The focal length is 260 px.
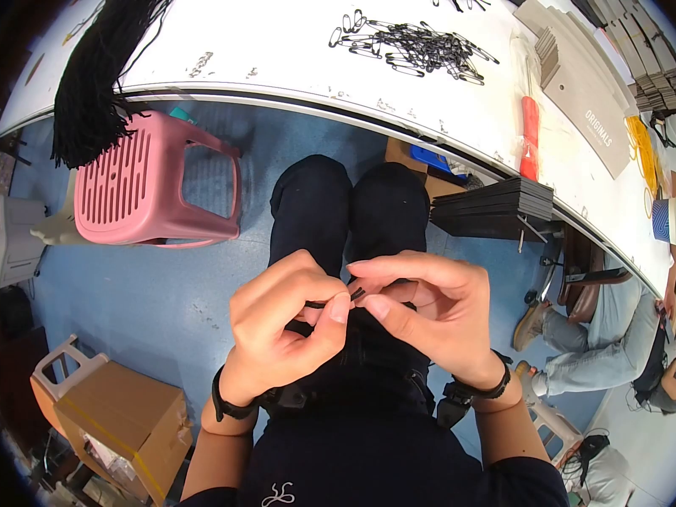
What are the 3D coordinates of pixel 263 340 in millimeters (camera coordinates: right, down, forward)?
(-40, 46, 129)

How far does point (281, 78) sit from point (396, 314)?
0.479 ft

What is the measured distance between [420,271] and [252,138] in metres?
0.86

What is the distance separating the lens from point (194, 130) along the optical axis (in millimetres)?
499

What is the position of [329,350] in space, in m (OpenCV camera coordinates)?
(-0.005, 0.052, 0.133)

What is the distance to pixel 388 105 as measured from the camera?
0.12 m

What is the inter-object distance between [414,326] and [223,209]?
2.696 feet

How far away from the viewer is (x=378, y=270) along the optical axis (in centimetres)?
14.6

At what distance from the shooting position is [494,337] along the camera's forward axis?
989 millimetres

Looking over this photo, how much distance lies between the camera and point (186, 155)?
0.78m

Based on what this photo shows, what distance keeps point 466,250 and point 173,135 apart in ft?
3.25

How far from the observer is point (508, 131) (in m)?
0.12

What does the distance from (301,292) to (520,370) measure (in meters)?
1.02

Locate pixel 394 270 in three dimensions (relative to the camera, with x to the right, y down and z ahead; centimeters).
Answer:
(3.2, 0.9, 14.5)

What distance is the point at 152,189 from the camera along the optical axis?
376 mm

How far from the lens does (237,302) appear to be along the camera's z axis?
0.457 feet

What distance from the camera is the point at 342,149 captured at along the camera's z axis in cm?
84.8
